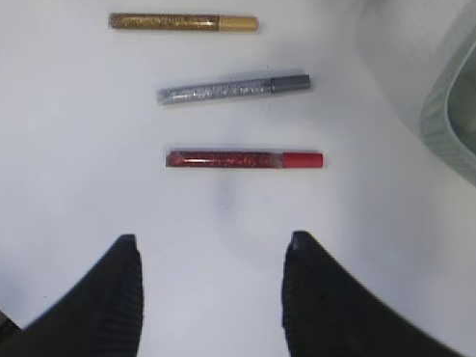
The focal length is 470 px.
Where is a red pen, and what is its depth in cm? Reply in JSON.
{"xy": [244, 160], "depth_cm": 39.2}
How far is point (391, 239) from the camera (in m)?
0.381
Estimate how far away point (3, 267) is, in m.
0.416
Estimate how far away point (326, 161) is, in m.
0.394
